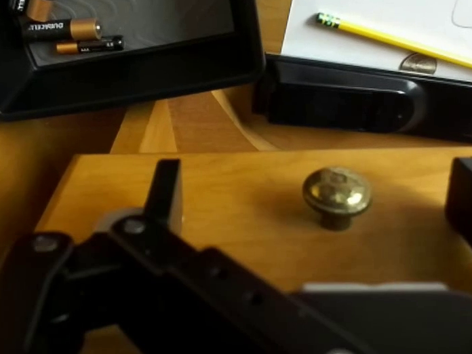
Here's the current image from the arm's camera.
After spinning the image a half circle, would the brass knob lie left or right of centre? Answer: Left.
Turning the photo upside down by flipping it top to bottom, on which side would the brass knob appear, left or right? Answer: Right.
